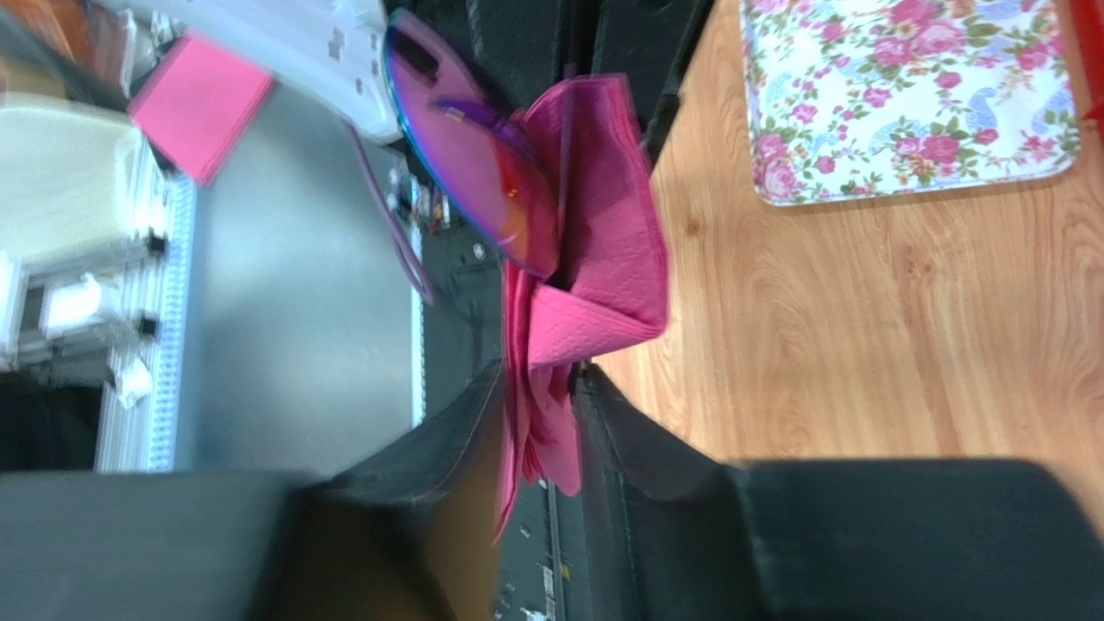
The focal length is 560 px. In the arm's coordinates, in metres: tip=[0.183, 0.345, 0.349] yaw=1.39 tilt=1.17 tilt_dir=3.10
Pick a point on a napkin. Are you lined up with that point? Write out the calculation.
Napkin: pixel (580, 316)
Going straight down, the gripper lands at: (675, 429)
Gap right in the image ≈ 0.017 m (measured in the arm's xy plane; from this camera angle, the point appears left of the landing spot)
Gap up in the image ≈ 0.009 m
Image right, in the arm's axes = (cos(yaw), sin(yaw)) = (cos(1.39), sin(1.39)) = (0.180, 0.984)
Image up, in the arm's axes = (-sin(yaw), cos(yaw)) = (-0.984, 0.180)
Move = gap right × image right + gap up × image up = 0.017 × (0.180, 0.984) + 0.009 × (-0.984, 0.180) = (-0.006, 0.018) m
Target = tip + move = (0.183, 0.345) + (-0.006, 0.018) = (0.177, 0.363) m
Length of the move = √((-0.006)² + 0.018²) = 0.019 m
Lined up (within 0.02 m)? 0.019 < 0.02, so yes
